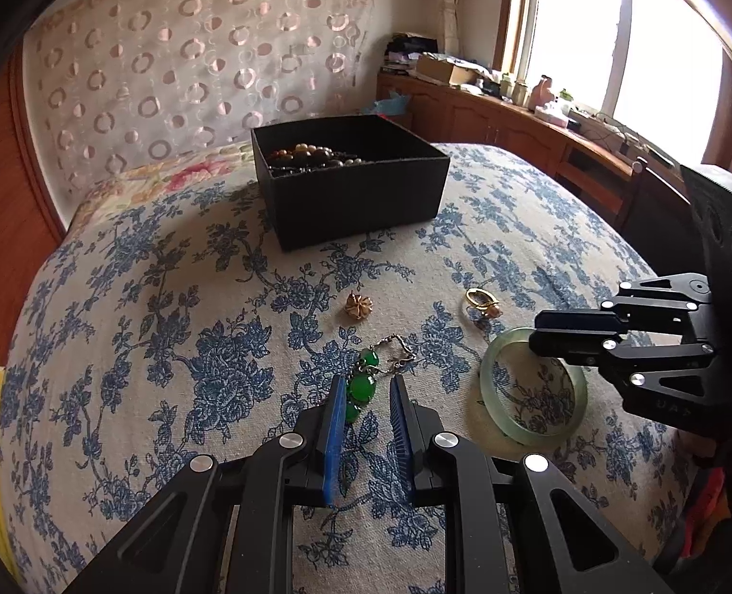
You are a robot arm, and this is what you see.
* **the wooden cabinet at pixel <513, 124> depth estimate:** 44 in
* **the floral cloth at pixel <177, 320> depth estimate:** 6 in
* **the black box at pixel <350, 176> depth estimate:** 7 in
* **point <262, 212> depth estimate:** 9 in
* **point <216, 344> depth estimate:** 6 in
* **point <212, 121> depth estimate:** 58 in
